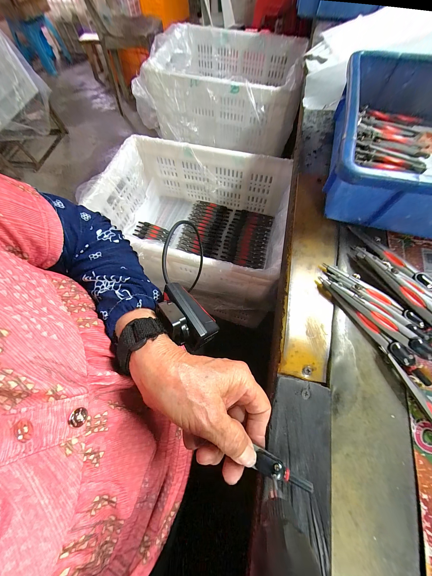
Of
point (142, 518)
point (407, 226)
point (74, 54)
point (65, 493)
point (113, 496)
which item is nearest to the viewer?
point (65, 493)

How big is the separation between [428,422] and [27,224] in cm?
39.0

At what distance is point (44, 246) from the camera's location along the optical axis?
0.598 feet

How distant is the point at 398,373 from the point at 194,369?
0.195 meters

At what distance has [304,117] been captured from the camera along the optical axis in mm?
351

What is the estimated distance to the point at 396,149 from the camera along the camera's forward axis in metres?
0.284

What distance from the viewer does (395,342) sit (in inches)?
7.31

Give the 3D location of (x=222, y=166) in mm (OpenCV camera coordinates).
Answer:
(17, -339, 534)

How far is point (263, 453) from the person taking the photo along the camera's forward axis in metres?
0.152

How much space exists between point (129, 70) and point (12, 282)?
1.986 m

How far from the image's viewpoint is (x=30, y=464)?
10.8 centimetres

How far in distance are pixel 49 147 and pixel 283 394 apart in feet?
6.348

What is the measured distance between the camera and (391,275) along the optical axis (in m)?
0.204

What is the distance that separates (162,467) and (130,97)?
2147mm

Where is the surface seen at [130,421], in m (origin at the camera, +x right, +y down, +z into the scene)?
(-0.077, 0.121, 0.173)

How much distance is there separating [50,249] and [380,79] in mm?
523

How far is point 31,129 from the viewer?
1132 mm

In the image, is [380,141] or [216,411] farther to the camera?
[380,141]

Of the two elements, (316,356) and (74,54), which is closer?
(316,356)

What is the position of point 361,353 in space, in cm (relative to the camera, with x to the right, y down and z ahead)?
(14.5, 6.6, 19.1)

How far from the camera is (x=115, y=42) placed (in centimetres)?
104.3

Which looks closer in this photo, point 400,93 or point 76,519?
point 76,519

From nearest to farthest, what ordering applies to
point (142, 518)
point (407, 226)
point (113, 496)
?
1. point (113, 496)
2. point (142, 518)
3. point (407, 226)
